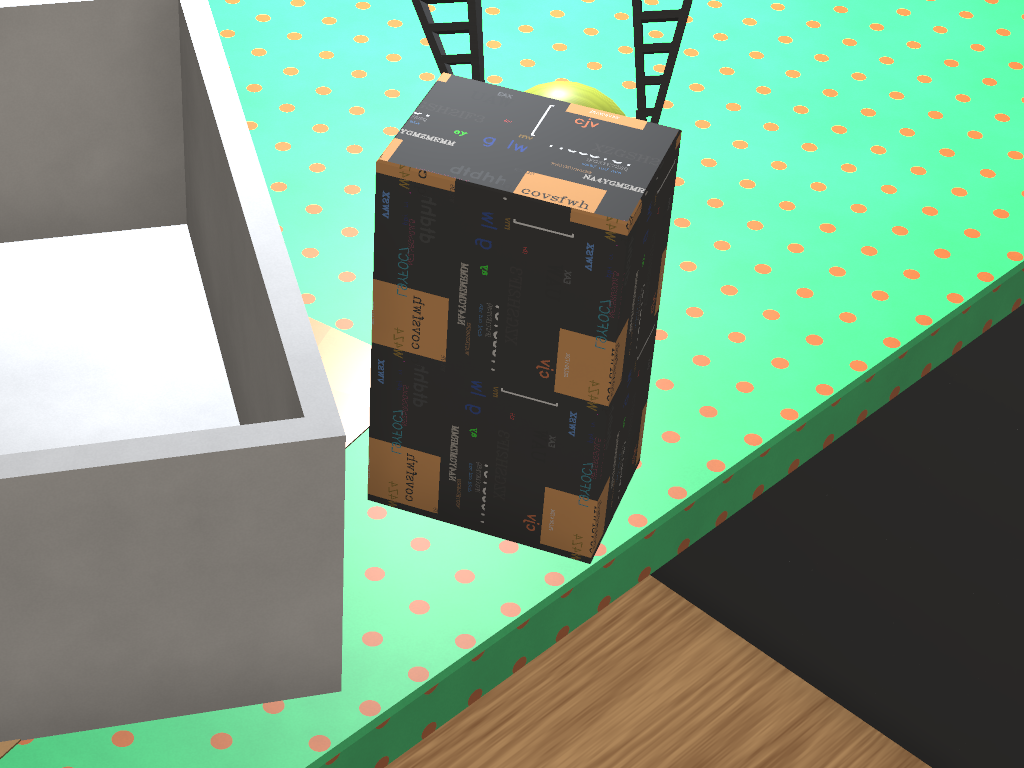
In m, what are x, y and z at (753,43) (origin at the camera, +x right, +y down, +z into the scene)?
(0.125, -0.177, 1.166)

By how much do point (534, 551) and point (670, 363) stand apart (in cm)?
13.3

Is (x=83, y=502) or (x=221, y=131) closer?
(x=83, y=502)

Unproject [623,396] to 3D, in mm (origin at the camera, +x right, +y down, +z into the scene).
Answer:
(41, 5, 829)

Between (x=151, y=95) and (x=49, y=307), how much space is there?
10.0 cm

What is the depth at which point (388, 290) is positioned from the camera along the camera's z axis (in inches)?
31.83

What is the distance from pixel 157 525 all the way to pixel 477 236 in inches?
5.96

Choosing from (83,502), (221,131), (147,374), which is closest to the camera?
(83,502)

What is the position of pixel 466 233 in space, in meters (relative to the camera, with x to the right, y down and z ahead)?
(-0.016, -0.052, 0.781)

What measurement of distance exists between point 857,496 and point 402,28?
0.883 meters

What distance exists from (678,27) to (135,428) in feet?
0.887

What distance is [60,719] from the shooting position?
0.770 meters

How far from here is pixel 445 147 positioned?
78.4 centimetres

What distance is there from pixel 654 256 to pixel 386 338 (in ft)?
0.336

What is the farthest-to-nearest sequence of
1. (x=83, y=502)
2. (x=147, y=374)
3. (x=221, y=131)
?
(x=147, y=374) → (x=221, y=131) → (x=83, y=502)

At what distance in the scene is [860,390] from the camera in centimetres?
95.8

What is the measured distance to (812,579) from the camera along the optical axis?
2005 millimetres

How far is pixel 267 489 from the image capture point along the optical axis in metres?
0.728

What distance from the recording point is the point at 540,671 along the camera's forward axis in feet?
6.772

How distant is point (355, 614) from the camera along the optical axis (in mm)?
828

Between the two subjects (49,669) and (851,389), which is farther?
(851,389)

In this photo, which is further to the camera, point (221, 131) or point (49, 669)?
point (221, 131)

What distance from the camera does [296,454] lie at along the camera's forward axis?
2.368 feet
